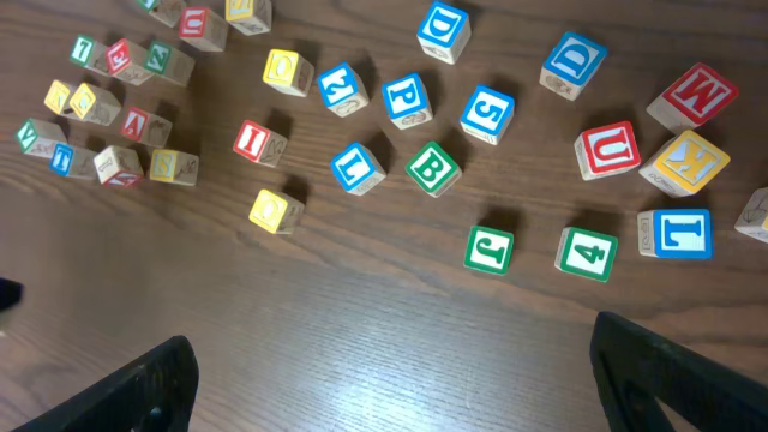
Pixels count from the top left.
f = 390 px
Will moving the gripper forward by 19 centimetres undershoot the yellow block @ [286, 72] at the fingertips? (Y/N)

Y

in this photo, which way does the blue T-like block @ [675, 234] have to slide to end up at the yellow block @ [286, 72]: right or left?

Left

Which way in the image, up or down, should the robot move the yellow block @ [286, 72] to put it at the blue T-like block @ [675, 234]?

Down

